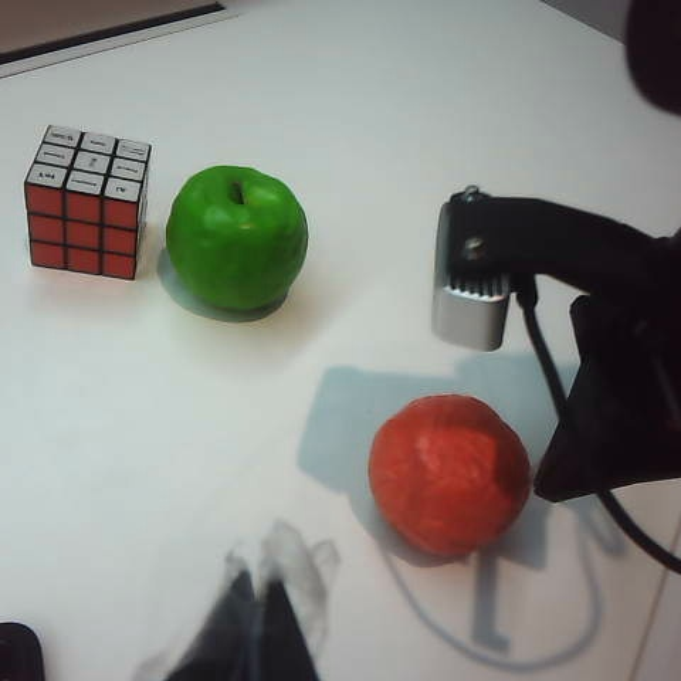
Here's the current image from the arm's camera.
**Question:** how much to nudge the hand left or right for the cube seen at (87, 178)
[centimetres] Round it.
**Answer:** Left: 12 centimetres.

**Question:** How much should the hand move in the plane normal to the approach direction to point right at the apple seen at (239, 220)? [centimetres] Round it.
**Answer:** Left: 4 centimetres; down: 3 centimetres.

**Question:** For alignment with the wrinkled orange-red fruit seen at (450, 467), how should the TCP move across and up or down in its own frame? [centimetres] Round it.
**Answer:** Right: 6 centimetres; down: 10 centimetres.

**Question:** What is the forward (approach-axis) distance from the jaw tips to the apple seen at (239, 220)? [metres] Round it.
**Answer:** About 0.26 metres.

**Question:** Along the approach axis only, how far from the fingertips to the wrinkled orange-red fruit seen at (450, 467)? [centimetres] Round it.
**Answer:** About 15 centimetres.

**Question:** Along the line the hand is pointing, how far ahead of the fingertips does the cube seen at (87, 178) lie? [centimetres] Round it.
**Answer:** About 28 centimetres.

